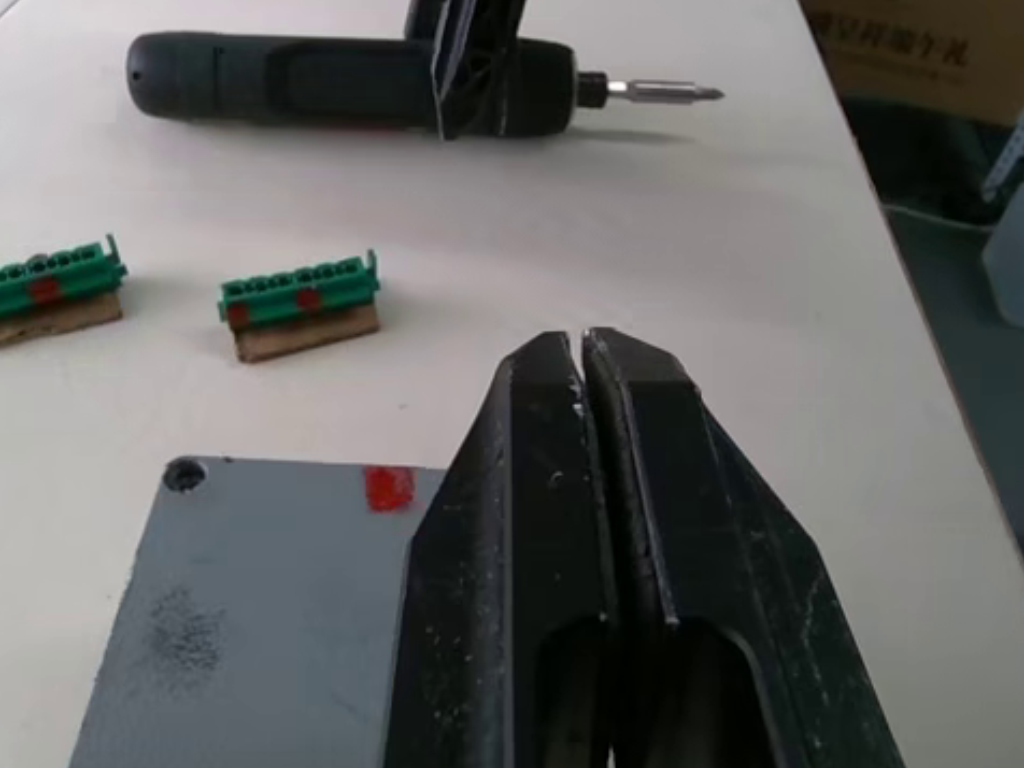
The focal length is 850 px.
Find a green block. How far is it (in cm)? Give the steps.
Pixel: (287, 295)
Edge pixels: (220, 309), (376, 277)
Size in pixels = sqrt((376 - 220)^2 + (309 - 277)^2) = 159 px
Real size: about 4.8 cm
Depth = focal length * real size / size in pixels = 850 * 4.8 / 159 = 25.7 cm
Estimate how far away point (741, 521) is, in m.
0.065
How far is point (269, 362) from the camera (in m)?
0.258
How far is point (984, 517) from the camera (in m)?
0.242
